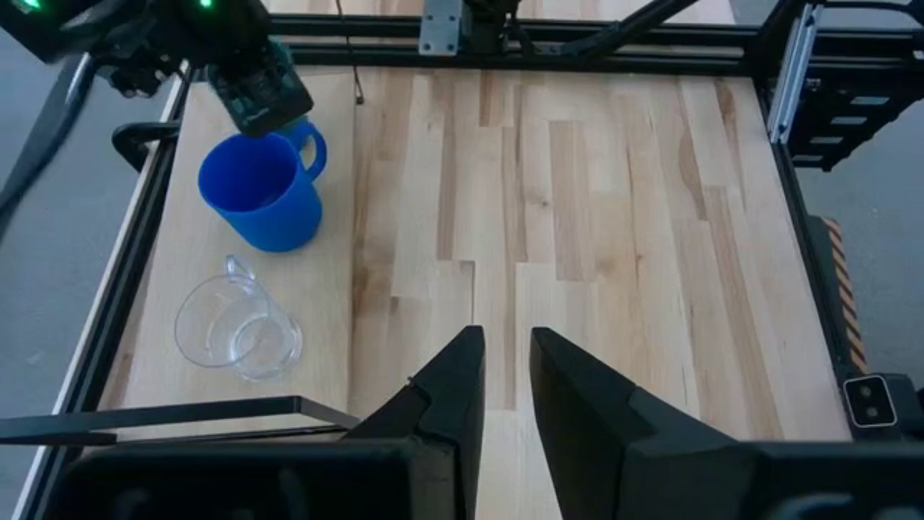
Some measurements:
**In terms of width, is the cup at x=236, y=332 smaller than 50 mm?**
No.

**In this wrist photo, which way must the blue mug at x=254, y=178 be shifted sideways to sit at the horizontal centre?**
Right.

**How far should the cup at x=236, y=332 move left/right, up/down and forward/back, in the camera's frame, to reach where the blue mug at x=254, y=178 is?**
8 mm right / 147 mm up / 21 mm forward.

